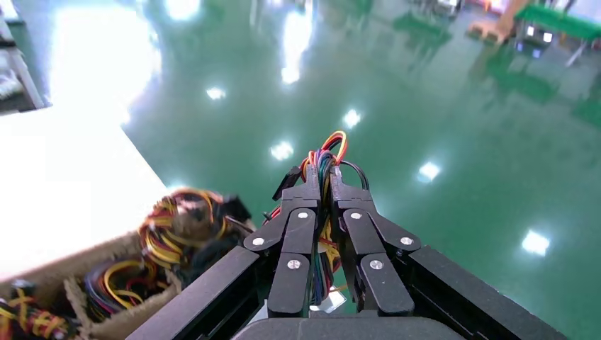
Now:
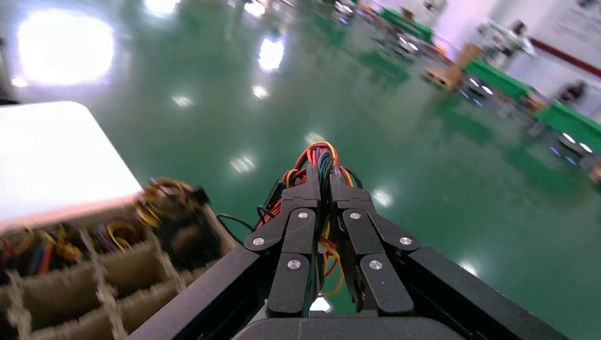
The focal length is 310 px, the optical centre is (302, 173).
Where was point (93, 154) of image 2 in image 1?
[110, 161]
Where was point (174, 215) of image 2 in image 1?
[203, 243]
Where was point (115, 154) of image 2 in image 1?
[135, 159]
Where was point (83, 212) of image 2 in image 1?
[67, 253]
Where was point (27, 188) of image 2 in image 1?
[35, 212]
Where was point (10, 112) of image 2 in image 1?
[17, 124]
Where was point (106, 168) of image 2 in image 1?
[126, 176]
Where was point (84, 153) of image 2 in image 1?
[100, 161]
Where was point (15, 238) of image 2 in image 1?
out of view
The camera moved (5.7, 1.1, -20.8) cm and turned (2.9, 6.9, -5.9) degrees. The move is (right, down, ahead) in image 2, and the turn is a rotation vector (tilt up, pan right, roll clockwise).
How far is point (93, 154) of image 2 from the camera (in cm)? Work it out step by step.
Match in image 1: (110, 161)
Lens distortion: small
Without the rotation = (110, 161) rotated by (-2.9, -6.9, 5.9) degrees = (56, 153)
Shift in x = 56 - 93 = -37 px
Pixels from centre = 56 - 302 = -246 px
Depth = (focal length * move right - pixels from centre * move ahead) / shift = (310 * 5.7 - (-246) * (-20.8)) / (-37) = (1767 - 5116.8) / (-37) = -3349.8 / (-37) = 90.5 cm
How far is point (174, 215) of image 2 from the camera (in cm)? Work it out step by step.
Match in image 1: (203, 243)
Lens distortion: small
Without the rotation = (203, 243) rotated by (-2.9, -6.9, 5.9) degrees = (150, 250)
Shift in y = 250 - 215 = 35 px
Pixels from centre = 250 - 173 = 77 px
Depth = (focal length * move down - pixels from centre * move ahead) / shift = (310 * 1.1 - 77 * (-20.8)) / 35 = (341 - (-1601.6)) / 35 = 1942.6 / 35 = 55.5 cm
